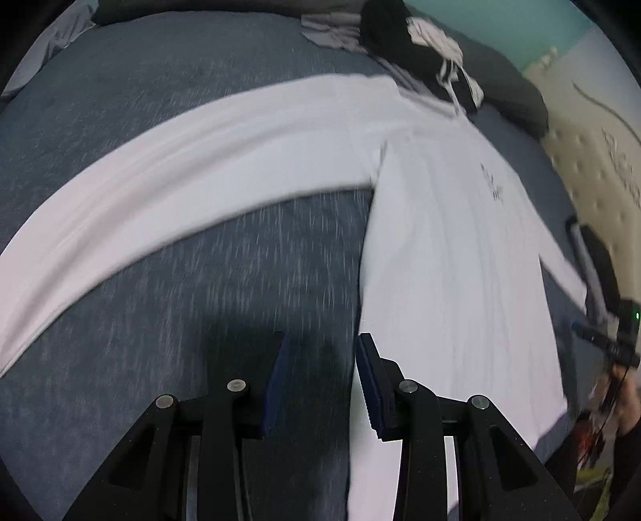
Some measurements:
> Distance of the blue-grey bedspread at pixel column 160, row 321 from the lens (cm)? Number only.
13.9
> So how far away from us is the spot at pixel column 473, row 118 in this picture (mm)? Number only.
503
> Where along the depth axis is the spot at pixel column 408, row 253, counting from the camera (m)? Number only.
0.210
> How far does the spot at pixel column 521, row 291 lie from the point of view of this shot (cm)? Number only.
29.3
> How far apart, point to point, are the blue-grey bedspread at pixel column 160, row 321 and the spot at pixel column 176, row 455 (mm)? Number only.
118
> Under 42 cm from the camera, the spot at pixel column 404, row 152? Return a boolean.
True
